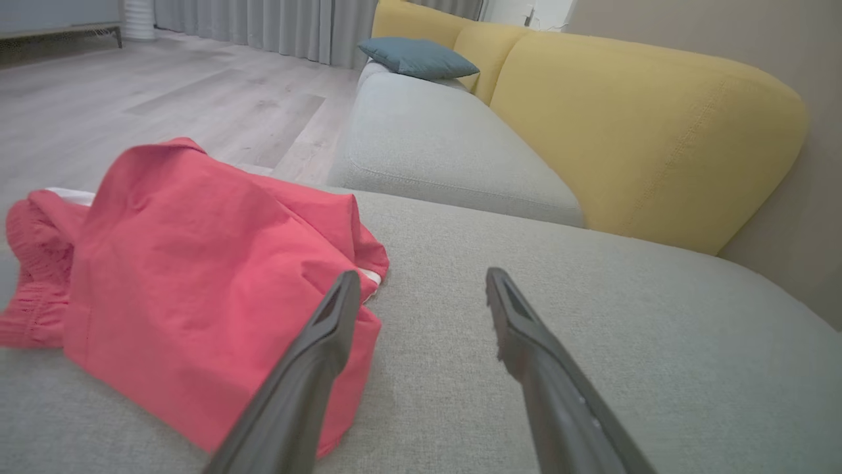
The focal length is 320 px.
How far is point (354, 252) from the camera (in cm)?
27.8
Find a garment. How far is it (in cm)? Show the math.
Pixel: (212, 245)
Edges: (78, 363), (266, 177)
Span in pixels = sqrt((266 - 78)**2 + (363 - 177)**2) = 264 px
True span ~ 17.0 cm
Distance from the camera = focal length * true span / span in pixels = 320 * 17.0 / 264 = 20.6 cm
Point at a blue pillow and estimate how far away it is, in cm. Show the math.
Pixel: (416, 58)
Edges: (359, 44), (478, 71)
Span in pixels = sqrt((478 - 359)**2 + (71 - 44)**2) = 122 px
True span ~ 62.9 cm
Distance from the camera = focal length * true span / span in pixels = 320 * 62.9 / 122 = 165.0 cm
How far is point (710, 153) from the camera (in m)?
0.57
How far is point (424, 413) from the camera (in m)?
0.21
